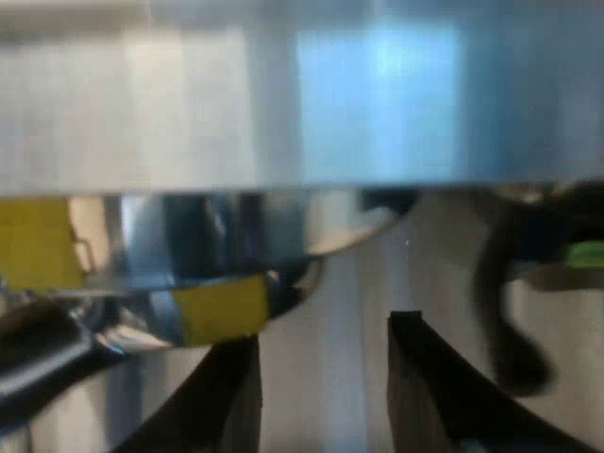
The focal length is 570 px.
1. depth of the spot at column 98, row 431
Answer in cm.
19 cm
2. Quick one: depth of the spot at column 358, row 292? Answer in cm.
18 cm
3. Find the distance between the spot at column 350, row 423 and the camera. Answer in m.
0.19 m
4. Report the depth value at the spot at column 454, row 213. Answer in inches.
7 in
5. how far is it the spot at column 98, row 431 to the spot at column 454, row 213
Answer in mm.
137 mm
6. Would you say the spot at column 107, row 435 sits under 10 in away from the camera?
yes
